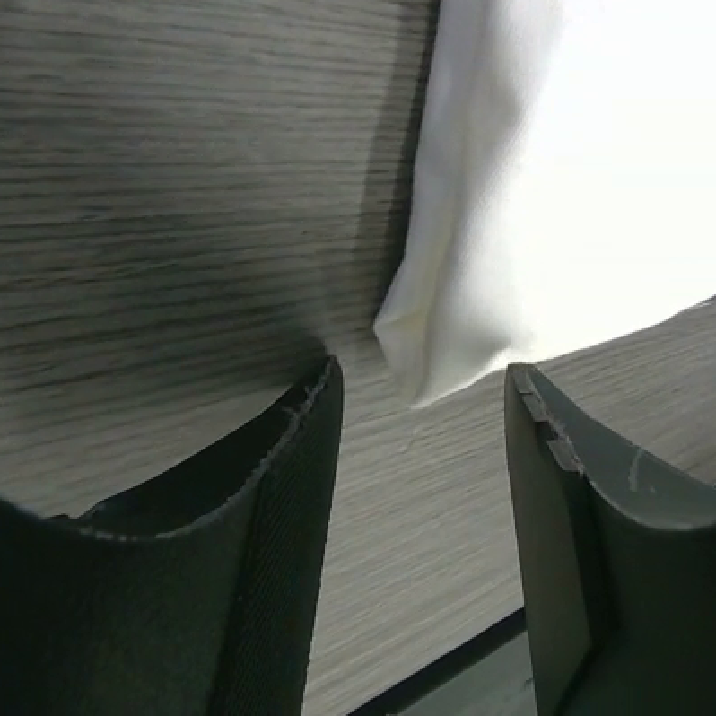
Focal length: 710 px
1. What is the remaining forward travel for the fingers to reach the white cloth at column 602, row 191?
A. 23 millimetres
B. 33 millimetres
B.
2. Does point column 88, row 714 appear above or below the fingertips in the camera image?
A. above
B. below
B.
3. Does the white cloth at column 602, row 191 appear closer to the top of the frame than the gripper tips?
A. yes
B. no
A.
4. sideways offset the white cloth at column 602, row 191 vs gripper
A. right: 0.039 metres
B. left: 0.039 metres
A.
